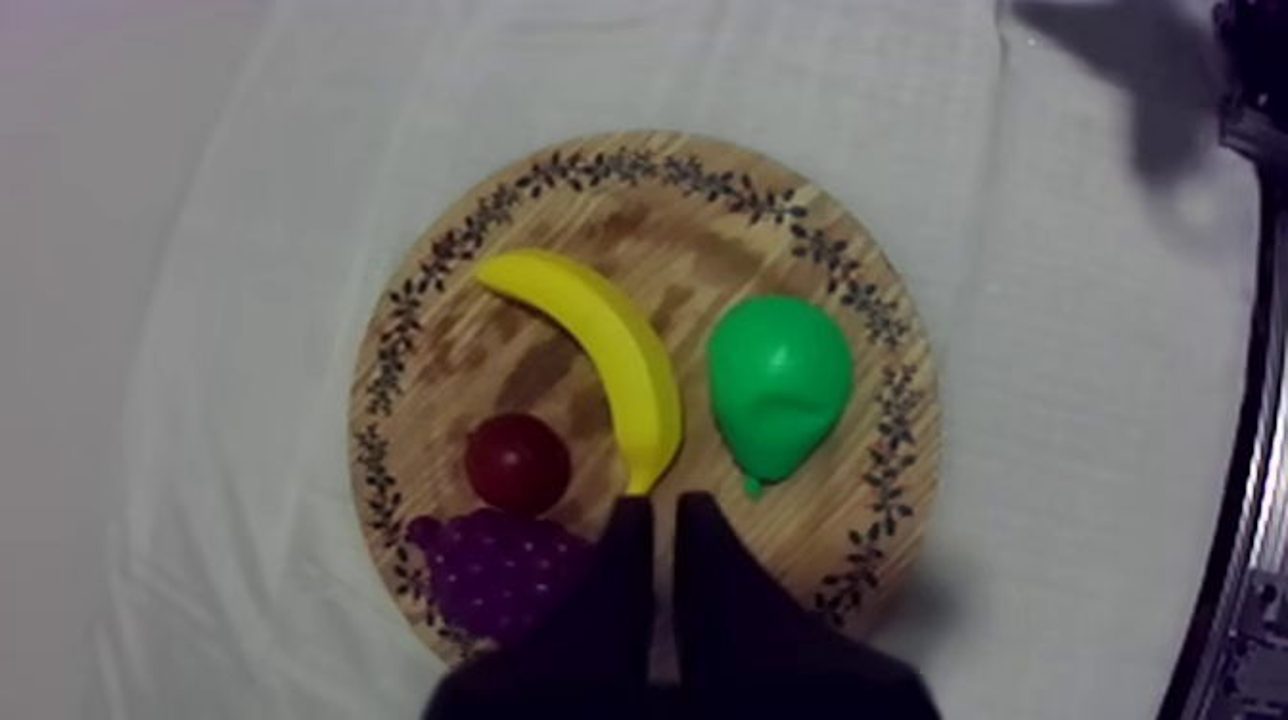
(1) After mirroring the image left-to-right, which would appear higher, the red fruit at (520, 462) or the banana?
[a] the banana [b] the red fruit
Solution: [a]
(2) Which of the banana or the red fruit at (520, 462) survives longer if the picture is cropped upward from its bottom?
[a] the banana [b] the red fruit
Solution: [a]
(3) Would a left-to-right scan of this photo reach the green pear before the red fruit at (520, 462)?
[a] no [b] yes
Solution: [a]
